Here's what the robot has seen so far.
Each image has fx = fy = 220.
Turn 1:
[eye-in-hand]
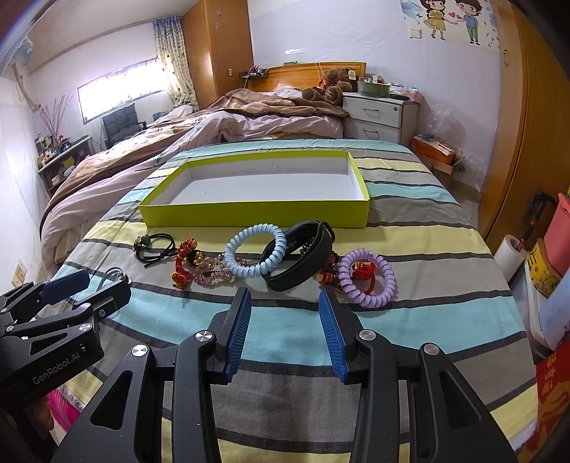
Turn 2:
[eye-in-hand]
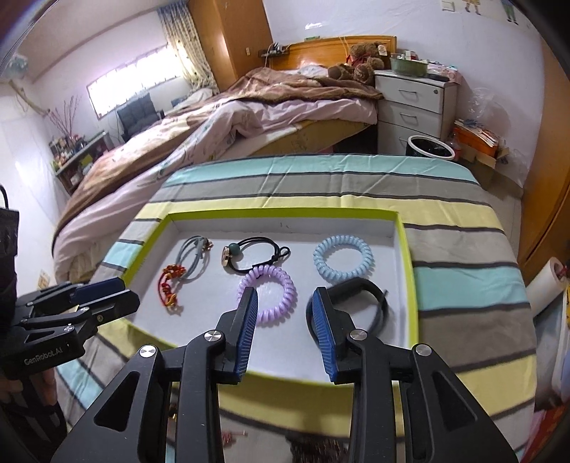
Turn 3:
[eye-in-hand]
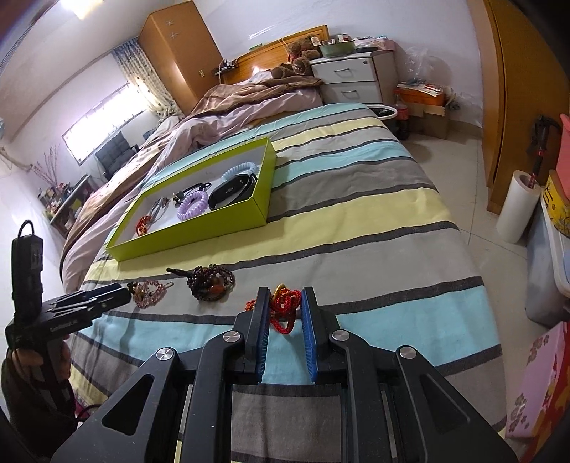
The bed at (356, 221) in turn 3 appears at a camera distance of 17.5 cm.
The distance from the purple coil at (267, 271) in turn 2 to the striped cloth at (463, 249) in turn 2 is 20.7 cm.
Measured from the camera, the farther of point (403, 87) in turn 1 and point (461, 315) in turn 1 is point (403, 87) in turn 1.
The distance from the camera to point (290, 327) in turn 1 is 14.4 cm.
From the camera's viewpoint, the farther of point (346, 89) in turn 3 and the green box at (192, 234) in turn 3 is point (346, 89) in turn 3.
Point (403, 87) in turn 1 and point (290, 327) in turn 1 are 166.6 cm apart.
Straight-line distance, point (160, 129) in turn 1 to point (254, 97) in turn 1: 90.9 cm.
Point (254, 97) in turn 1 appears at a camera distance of 172.1 cm.
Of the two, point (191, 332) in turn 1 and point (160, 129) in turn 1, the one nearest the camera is point (191, 332) in turn 1.
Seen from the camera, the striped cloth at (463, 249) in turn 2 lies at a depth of 17.4 cm.
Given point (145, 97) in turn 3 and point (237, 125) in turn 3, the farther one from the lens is point (145, 97) in turn 3.
